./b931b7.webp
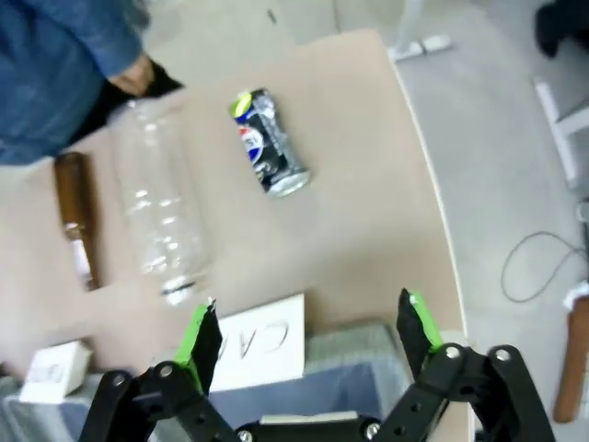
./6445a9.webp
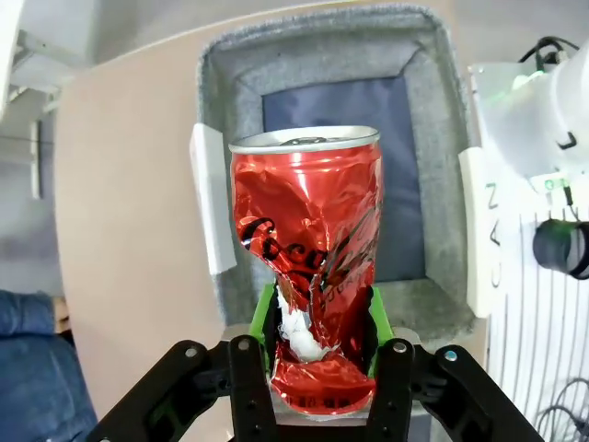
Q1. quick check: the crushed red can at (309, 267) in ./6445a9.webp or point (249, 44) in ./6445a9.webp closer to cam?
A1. the crushed red can at (309, 267) in ./6445a9.webp

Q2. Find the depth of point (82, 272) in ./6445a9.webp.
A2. 43.1cm

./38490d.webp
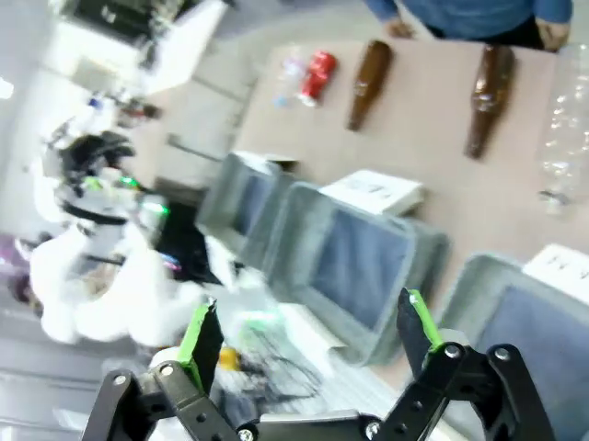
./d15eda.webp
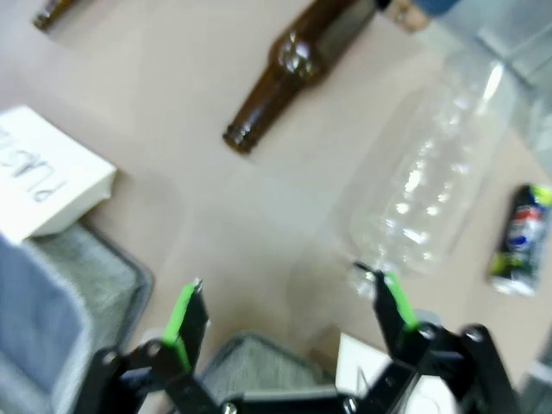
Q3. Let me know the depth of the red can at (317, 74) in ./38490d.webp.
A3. 71.2cm

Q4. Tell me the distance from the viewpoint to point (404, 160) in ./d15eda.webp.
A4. 26.8cm

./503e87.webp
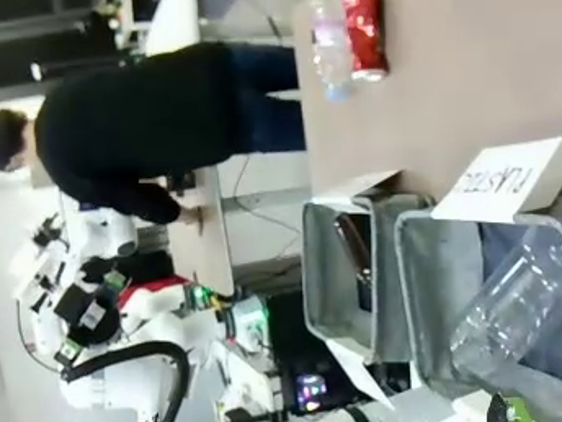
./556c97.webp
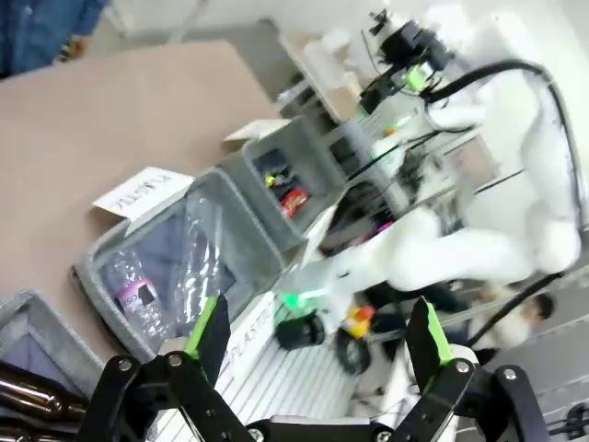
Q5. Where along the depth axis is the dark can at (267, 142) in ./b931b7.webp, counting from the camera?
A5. 33.1cm

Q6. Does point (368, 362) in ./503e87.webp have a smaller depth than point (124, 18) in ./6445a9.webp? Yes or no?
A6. yes

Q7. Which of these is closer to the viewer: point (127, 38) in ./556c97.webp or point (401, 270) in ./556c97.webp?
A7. point (401, 270) in ./556c97.webp

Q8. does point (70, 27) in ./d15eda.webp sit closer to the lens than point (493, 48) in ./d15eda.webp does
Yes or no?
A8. yes

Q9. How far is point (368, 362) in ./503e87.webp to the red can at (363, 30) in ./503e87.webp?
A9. 45.6cm

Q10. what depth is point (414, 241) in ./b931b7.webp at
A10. 35.3cm

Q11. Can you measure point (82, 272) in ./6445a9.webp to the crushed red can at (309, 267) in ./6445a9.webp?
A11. 46.4cm

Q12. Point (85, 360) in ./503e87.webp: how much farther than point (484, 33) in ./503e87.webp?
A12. 19.8cm

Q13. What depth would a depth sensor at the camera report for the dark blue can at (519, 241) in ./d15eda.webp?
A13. 23.9cm

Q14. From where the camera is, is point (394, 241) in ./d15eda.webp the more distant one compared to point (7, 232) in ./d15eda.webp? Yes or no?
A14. yes

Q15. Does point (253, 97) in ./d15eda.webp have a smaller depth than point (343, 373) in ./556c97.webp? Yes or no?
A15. yes

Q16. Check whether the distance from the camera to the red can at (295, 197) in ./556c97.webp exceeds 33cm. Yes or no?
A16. yes

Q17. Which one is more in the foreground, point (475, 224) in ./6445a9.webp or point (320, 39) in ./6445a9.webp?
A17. point (475, 224) in ./6445a9.webp

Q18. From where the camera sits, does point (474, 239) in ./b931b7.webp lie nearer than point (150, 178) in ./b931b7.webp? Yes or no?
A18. no

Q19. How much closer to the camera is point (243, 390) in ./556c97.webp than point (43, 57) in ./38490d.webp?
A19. 293.0cm

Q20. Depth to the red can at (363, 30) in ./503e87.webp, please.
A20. 80.7cm

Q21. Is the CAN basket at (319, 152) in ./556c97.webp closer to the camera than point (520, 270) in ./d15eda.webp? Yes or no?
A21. no

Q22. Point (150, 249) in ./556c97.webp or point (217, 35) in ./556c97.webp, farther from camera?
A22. point (217, 35) in ./556c97.webp

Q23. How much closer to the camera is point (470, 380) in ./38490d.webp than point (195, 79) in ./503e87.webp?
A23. 158.9cm

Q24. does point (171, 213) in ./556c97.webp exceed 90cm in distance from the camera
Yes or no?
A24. no

